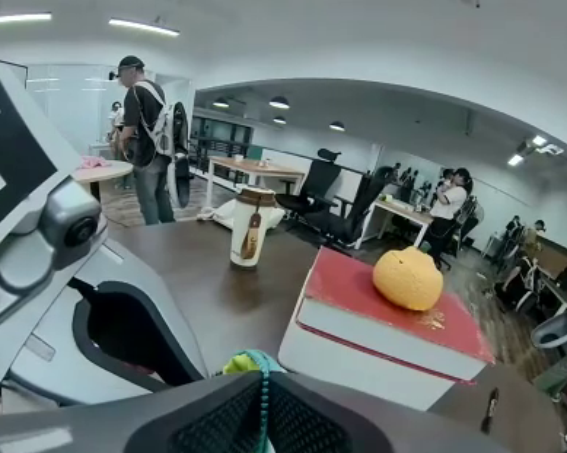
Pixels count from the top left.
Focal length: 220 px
In camera coordinates, the surface at (263, 77) has a depth of 345 cm.
The depth of the surface at (233, 294) is 41 cm.
The real-world distance between the surface at (263, 77) and the surface at (424, 163) is approximately 405 cm.
The scene depth at the surface at (70, 223) is 7 cm.
Of the surface at (104, 270) and the surface at (334, 232), the shallower in depth is the surface at (104, 270).
Out of the surface at (290, 332) and the surface at (424, 163), closest to the camera is the surface at (290, 332).
The estimated distance from the surface at (70, 223) to the surface at (334, 232) is 225 cm.
